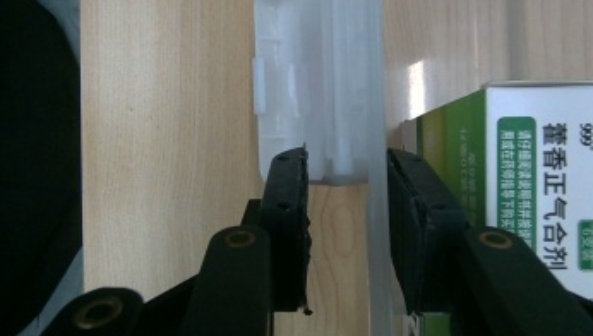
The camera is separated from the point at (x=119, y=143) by 190 millimetres.
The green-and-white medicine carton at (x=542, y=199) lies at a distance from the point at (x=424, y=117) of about 47 millimetres.
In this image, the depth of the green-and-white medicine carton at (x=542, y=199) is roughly 81 millimetres.
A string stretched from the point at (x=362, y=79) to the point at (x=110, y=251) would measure 165 millimetres.
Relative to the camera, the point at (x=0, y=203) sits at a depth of 246 millimetres.
